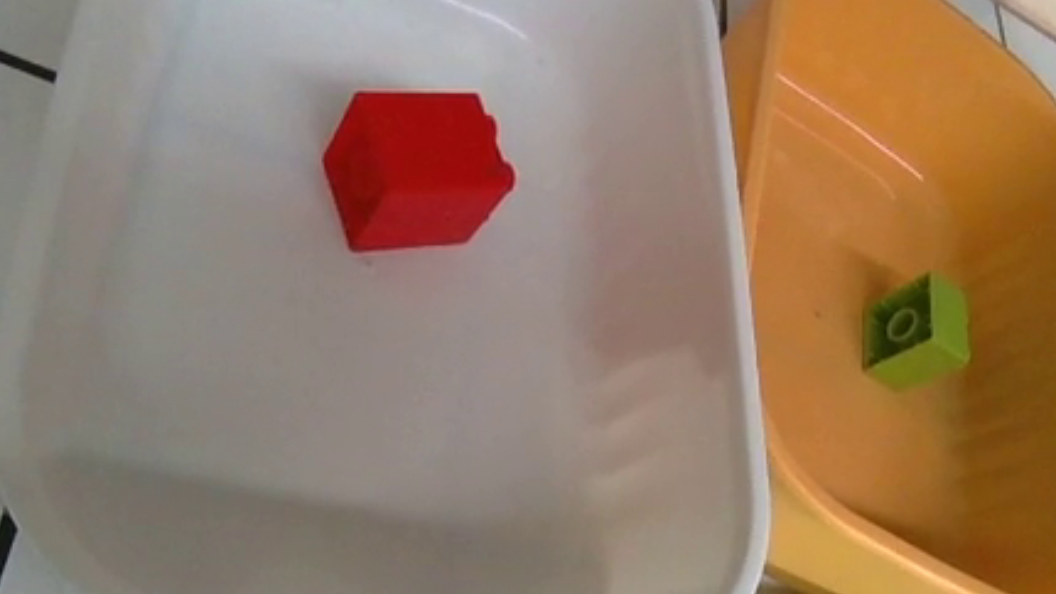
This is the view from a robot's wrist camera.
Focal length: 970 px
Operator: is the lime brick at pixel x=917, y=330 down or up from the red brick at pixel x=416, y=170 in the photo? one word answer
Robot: Down.
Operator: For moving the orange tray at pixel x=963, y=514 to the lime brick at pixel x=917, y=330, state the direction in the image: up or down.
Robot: Up.
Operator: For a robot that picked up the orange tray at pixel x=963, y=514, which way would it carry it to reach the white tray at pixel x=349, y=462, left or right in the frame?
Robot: Left.
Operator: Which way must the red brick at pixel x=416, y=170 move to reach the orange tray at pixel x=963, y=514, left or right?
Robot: Right.
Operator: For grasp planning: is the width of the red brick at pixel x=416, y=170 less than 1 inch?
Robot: Nope.
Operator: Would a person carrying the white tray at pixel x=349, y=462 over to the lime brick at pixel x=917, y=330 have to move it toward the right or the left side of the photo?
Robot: Right.
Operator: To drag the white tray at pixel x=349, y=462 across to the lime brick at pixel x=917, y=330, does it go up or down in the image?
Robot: Up.
